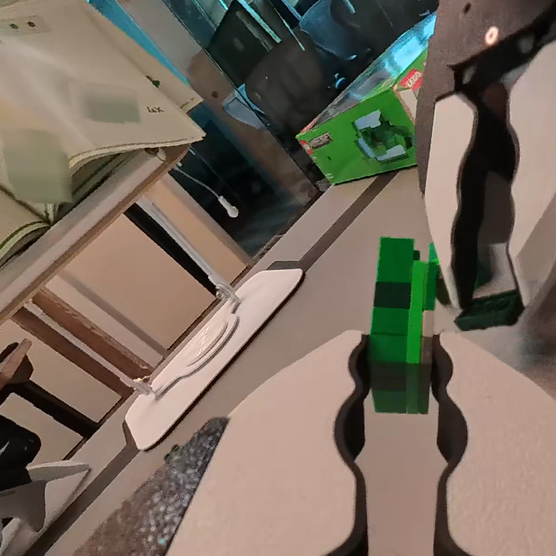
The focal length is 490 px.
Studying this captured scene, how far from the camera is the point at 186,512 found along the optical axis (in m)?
0.075

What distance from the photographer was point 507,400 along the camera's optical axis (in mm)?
89

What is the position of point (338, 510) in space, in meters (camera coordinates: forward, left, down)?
(0.071, -0.009, 0.036)

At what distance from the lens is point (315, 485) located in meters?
0.076

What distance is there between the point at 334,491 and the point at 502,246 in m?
0.241

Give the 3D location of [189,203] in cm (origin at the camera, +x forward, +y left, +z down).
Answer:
(398.9, 57.9, -48.4)

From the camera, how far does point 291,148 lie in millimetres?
3659

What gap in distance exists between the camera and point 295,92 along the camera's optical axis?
361.1 cm

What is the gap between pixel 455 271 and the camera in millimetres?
203

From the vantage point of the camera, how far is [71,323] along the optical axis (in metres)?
2.478

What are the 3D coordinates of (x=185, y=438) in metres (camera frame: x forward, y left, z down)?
(0.415, 0.073, 0.134)

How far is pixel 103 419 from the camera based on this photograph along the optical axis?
12.378ft

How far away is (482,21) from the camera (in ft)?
0.668
